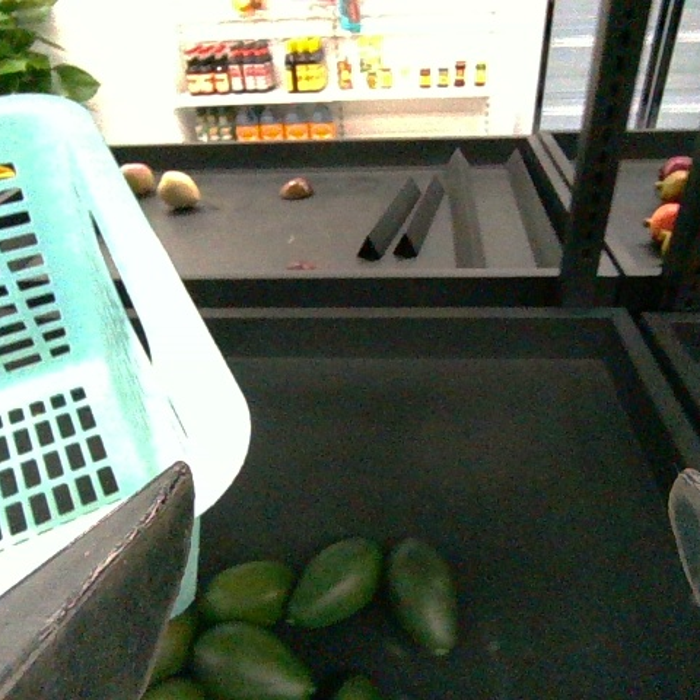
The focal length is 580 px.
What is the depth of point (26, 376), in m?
0.414
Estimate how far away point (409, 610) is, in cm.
47.0
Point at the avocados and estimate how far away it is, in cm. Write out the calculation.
Position in the image: (340, 582)
Edge pixels: (315, 628), (360, 538)
Span in pixels = sqrt((360 - 315)**2 + (628 - 538)**2) = 101 px
Actual span ~ 8.2 cm
Depth = focal length * actual span / span in pixels = 580 * 8.2 / 101 = 47.1 cm
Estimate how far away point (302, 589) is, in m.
0.473
